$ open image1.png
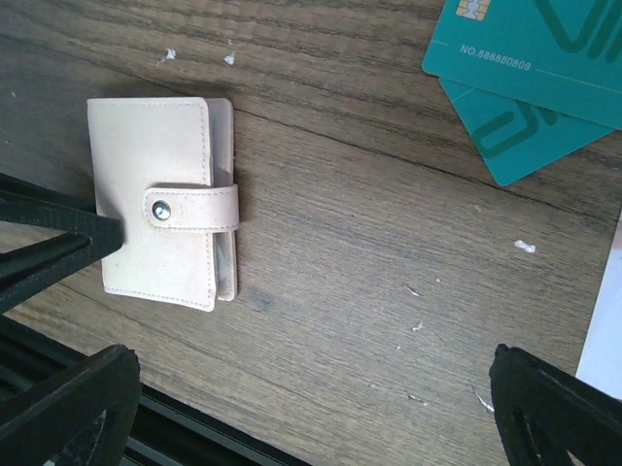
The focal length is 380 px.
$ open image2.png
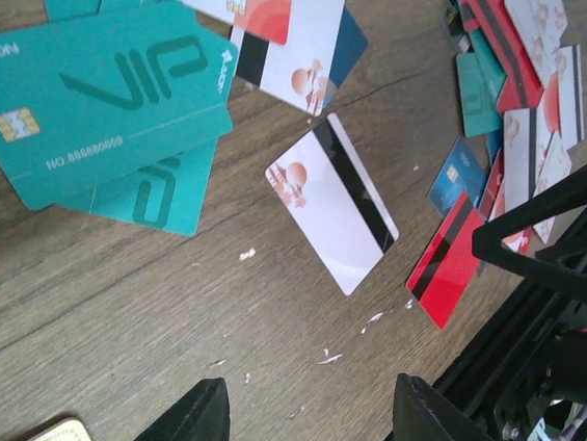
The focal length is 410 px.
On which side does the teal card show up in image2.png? Left
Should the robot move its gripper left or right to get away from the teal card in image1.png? Left
